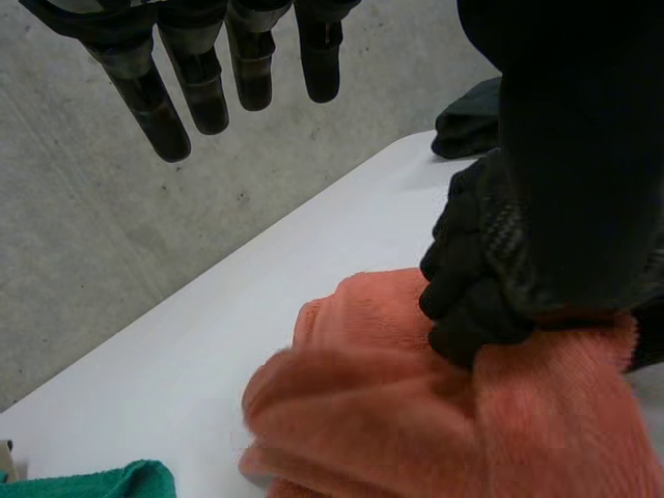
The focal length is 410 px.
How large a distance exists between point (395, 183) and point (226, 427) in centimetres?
46.9

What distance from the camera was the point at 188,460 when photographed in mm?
304

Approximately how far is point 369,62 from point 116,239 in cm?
64.3

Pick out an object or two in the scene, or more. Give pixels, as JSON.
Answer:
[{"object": "orange cloth", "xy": [394, 415]}]

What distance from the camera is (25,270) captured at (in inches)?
21.58

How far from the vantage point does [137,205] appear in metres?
0.63

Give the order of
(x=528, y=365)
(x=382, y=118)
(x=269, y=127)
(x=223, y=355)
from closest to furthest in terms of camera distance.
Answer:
(x=528, y=365), (x=223, y=355), (x=269, y=127), (x=382, y=118)

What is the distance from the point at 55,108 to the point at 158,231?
0.712 feet

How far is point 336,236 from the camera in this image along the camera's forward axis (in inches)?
22.49

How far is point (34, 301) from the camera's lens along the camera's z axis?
0.56m

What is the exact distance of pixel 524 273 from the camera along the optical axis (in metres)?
0.13

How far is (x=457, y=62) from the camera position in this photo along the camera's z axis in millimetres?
1097

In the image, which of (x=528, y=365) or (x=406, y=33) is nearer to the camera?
(x=528, y=365)

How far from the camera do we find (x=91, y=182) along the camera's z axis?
590mm

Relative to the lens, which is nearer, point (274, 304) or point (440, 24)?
point (274, 304)

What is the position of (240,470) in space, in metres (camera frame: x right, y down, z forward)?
(-0.063, 0.147, 0.273)

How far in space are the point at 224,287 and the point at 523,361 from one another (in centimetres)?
49.2

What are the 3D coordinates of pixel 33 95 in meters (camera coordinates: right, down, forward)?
(-0.401, -0.210, 0.541)
